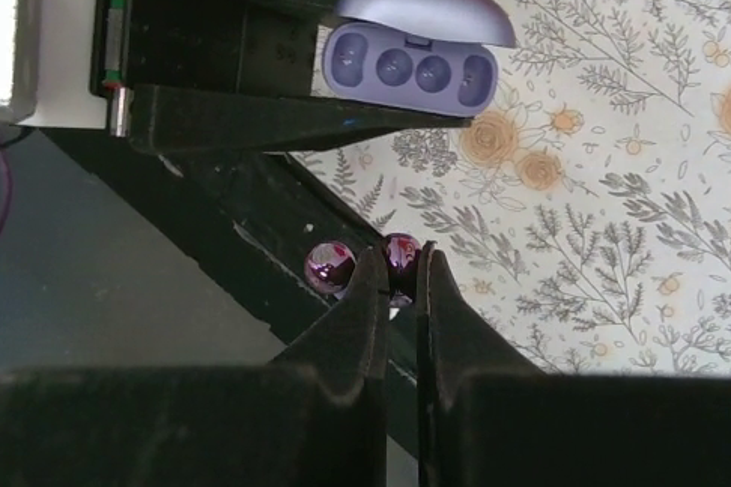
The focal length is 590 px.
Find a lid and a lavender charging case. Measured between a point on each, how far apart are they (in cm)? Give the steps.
Lid: pixel (430, 6), depth ≈ 18.7 cm
Lavender charging case: pixel (409, 51), depth ≈ 20.9 cm
Difference in the image plane ≈ 1.2 cm
Depth difference = 20.9 - 18.7 = 2.2 cm
Distance = sqrt(difference in the image plane^2 + depth difference^2) = sqrt(1.2^2 + 2.2^2) = 2.5 cm
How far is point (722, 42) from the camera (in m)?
0.371
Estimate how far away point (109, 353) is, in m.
0.544
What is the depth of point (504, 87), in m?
0.409
